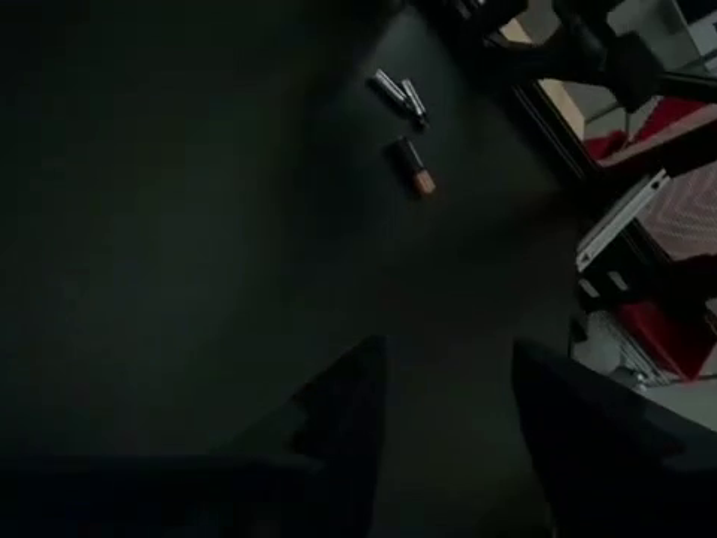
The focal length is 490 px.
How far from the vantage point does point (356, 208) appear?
346 mm

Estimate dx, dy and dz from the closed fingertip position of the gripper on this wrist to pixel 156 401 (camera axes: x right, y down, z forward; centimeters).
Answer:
(-11.3, 4.1, 12.2)

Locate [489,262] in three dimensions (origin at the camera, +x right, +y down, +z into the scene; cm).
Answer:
(12.0, -0.6, 43.4)

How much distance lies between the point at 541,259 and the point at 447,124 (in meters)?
0.173

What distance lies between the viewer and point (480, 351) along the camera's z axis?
38.9 centimetres

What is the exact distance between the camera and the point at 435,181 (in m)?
0.415

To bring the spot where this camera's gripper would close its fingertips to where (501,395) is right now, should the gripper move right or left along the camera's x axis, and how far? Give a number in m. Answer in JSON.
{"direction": "right", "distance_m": 0.098}

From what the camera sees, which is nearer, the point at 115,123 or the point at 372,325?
the point at 115,123

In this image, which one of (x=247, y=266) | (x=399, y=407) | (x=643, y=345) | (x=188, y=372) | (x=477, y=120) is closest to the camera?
(x=188, y=372)

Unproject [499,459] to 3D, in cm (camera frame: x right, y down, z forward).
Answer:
(11.1, 14.9, 36.7)

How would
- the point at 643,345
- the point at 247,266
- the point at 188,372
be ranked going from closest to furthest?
the point at 188,372, the point at 247,266, the point at 643,345

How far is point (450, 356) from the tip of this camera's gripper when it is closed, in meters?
0.265

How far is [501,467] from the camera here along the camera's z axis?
1.200 feet

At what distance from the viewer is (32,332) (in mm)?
209

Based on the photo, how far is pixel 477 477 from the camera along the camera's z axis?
1.135 ft

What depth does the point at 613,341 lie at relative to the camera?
209.6cm

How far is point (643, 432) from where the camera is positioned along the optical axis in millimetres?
59

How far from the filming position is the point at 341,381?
0.265 feet

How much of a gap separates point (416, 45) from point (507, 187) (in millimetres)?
166

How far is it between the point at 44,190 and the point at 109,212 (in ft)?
0.088

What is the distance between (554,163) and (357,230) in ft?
1.197

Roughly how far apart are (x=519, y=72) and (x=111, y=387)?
19.23 inches

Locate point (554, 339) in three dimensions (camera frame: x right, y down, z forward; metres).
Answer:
(0.198, 0.071, 0.470)

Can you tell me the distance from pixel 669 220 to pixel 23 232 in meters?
1.647

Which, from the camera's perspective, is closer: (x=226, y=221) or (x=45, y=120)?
(x=45, y=120)

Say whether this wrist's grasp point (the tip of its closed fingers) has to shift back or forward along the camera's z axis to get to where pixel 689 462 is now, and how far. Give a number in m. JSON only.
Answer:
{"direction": "back", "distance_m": 0.057}
